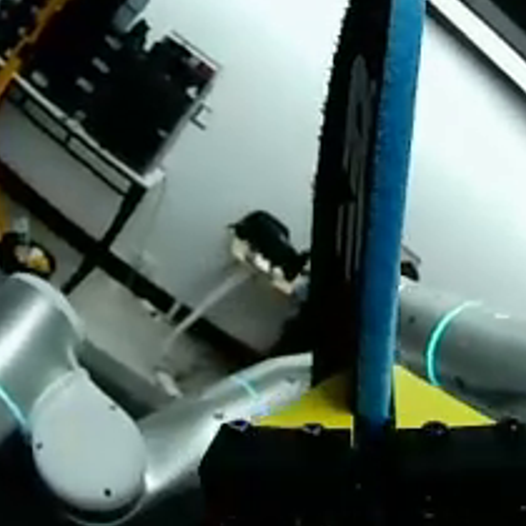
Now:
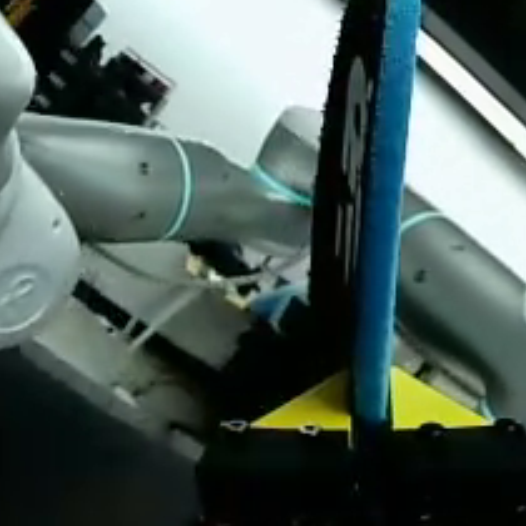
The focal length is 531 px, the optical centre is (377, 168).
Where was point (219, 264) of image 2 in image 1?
[265, 248]
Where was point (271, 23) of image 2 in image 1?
[320, 5]
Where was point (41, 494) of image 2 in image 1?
hidden
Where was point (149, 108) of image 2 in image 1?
[195, 92]
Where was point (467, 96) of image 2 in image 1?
[515, 77]
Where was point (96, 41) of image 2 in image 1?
[140, 25]
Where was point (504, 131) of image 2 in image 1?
out of view
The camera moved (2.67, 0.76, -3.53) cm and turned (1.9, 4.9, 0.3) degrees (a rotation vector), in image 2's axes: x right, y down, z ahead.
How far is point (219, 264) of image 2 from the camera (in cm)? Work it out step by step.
In image 1: (265, 248)
Lens distortion: too large to triangulate
Depth ~ 269.7 cm
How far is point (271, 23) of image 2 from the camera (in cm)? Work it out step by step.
In image 1: (320, 5)
Lens distortion: too large to triangulate
Depth ~ 305.4 cm
